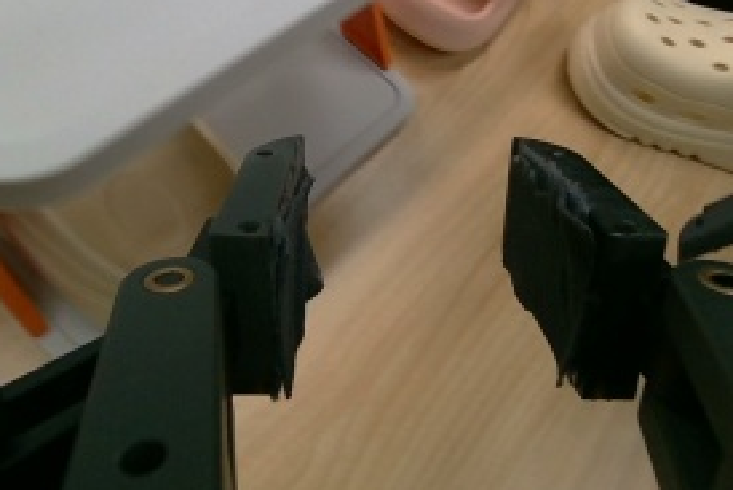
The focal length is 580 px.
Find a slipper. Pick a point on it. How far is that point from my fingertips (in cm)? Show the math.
Where the fingertips would meet: pixel (402, 187), depth ~ 11.2 cm
Slipper: pixel (694, 76), depth ~ 36.1 cm
Forward = object depth - fingertip depth = 36.1 - 11.2 = 24.9 cm
Right of the fingertips ~ 20.5 cm
Down from the fingertips ~ -6.5 cm
Straight-line distance = sqrt(forward**2 + right**2 + down**2) = sqrt(24.9**2 + 20.5**2 + (-6.5)**2) = 32.9 cm
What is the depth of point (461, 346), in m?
0.295
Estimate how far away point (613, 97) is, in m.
0.382
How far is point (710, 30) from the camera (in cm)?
37.5
